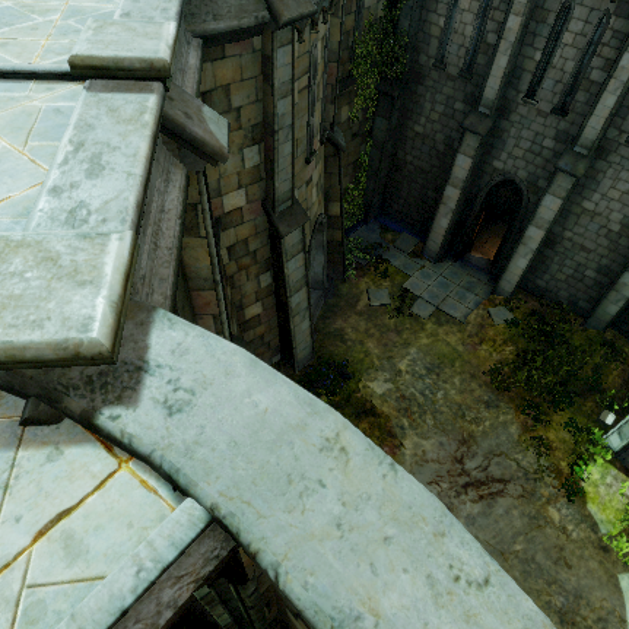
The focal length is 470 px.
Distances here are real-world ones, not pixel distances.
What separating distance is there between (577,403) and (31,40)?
50.8 feet

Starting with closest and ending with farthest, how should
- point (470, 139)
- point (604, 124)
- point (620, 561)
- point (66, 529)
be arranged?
point (66, 529), point (620, 561), point (604, 124), point (470, 139)

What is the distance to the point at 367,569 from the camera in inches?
79.1

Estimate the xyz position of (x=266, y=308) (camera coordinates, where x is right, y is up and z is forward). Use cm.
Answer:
(-137, 10, 1352)

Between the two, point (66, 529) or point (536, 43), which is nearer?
point (66, 529)

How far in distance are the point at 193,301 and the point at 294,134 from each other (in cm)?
490

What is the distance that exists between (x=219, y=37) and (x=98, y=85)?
13.8ft

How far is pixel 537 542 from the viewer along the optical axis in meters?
11.7

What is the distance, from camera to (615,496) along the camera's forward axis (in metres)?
12.3

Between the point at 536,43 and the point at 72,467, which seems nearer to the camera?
the point at 72,467

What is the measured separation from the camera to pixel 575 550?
11.5 metres

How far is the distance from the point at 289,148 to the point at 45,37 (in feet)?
17.5

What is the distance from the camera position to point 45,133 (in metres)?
4.48

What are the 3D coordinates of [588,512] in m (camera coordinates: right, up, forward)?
(7.46, -5.43, 12.01)

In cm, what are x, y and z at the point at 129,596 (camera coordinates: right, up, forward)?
(-80, -122, 194)

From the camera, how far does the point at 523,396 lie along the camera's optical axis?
14.4m

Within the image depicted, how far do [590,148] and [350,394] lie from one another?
10068mm

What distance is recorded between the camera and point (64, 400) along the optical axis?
252cm

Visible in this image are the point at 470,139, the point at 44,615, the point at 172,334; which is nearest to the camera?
the point at 44,615

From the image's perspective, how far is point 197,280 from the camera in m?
7.02

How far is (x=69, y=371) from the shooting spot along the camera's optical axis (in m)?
2.65

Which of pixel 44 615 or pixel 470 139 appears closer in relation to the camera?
pixel 44 615

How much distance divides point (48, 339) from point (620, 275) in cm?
1632
